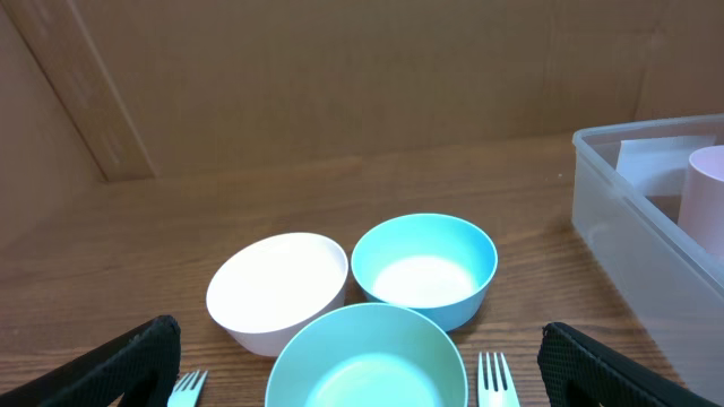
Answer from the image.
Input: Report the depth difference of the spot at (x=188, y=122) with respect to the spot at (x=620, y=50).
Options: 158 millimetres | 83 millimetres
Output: 83 millimetres
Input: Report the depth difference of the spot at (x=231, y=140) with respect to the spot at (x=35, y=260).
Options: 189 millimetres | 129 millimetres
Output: 129 millimetres
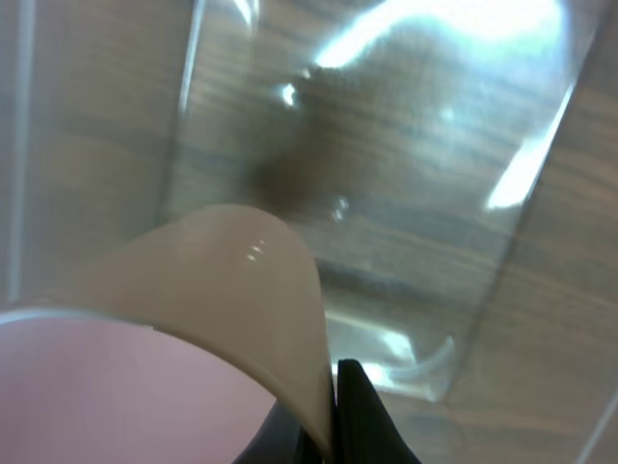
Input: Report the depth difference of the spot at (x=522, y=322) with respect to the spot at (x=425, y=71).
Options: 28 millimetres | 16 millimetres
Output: 28 millimetres
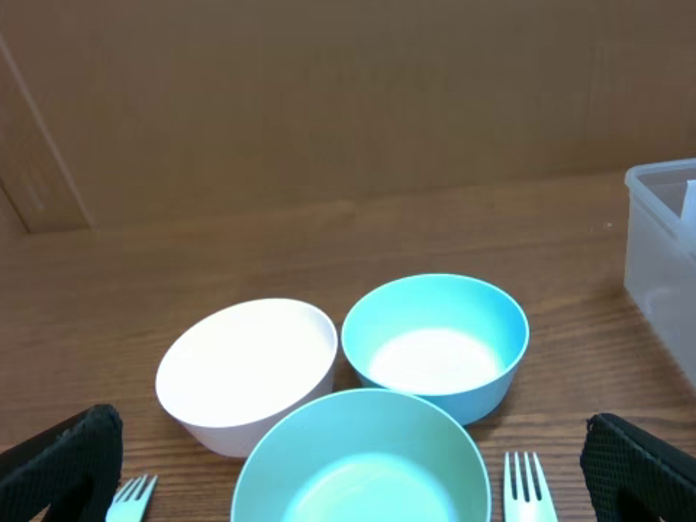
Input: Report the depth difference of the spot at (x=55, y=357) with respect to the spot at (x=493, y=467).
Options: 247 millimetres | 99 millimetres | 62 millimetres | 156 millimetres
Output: 156 millimetres
